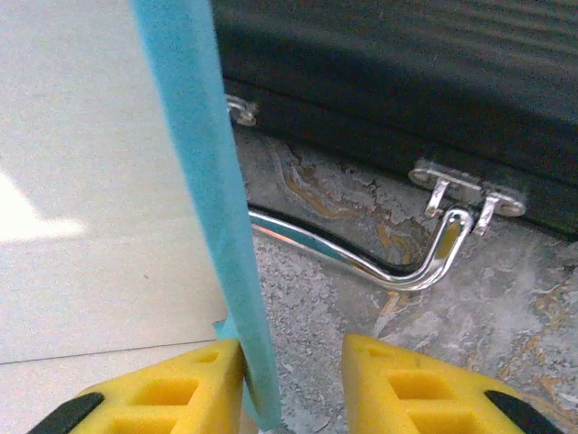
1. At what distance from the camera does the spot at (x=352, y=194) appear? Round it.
15 centimetres
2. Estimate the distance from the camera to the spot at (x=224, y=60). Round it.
11 centimetres
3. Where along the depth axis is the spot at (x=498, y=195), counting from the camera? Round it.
11 centimetres
